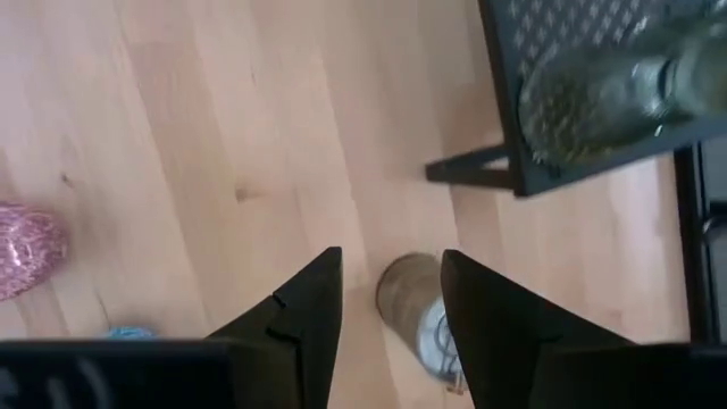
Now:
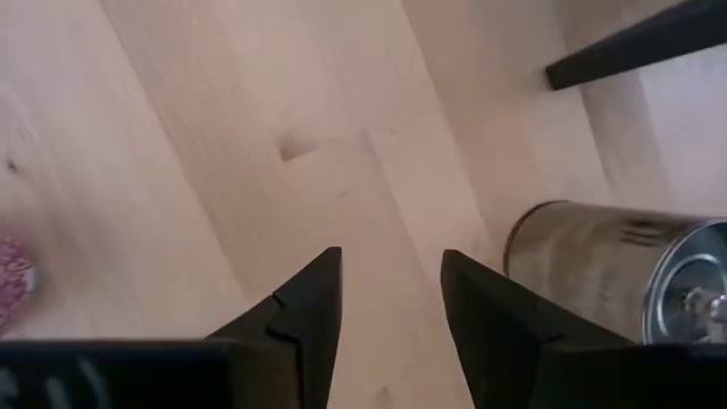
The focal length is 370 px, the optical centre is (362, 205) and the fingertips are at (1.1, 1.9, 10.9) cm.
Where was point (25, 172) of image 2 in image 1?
[72, 184]
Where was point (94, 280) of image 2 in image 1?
[101, 256]
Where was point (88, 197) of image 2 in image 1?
[108, 205]
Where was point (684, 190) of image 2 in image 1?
[514, 266]
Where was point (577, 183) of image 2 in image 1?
[437, 245]
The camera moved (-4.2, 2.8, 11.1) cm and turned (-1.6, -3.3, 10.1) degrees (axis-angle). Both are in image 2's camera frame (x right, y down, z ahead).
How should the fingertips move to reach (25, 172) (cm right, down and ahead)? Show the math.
Match in image 1: (72, 184)
Lens distortion: small
Without the rotation = (72, 184) rotated by (1.6, 3.3, -10.1) degrees = (105, 222)
Disparity in x = 105 - 25 = 80 px
Pixels from centre = 105 - 362 = -257 px
Depth = (focal length * move right - pixels from centre * move ahead) / disparity = (370 * (-4.2) - (-257) * 11.1) / 80 = (-1554 - (-2852.7)) / 80 = 1298.7 / 80 = 16.2 cm
Right of the camera: about -15.0 cm
Down from the camera: about -1.5 cm
Offset = (right, down, depth) - fingertips = (-15.0, -1.5, 16.2) - (1.1, 1.9, 10.9) = (-16.1, -3.4, 5.3) cm
Would closing now pinch that exact spot? no
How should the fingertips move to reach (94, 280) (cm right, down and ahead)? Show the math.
Match in image 1: (101, 256)
Lens distortion: small
Without the rotation = (101, 256) rotated by (1.6, 3.3, -10.1) degrees = (144, 285)
Disparity in x = 144 - 94 = 50 px
Pixels from centre = 144 - 362 = -218 px
Depth = (focal length * move right - pixels from centre * move ahead) / disparity = (370 * (-4.2) - (-218) * 11.1) / 50 = (-1554 - (-2419.8)) / 50 = 865.8 / 50 = 17.3 cm
Right of the camera: about -12.7 cm
Down from the camera: about 3.6 cm
Offset = (right, down, depth) - fingertips = (-12.7, 3.6, 17.3) - (1.1, 1.9, 10.9) = (-13.8, 1.7, 6.4) cm
Would closing now pinch that exact spot? no
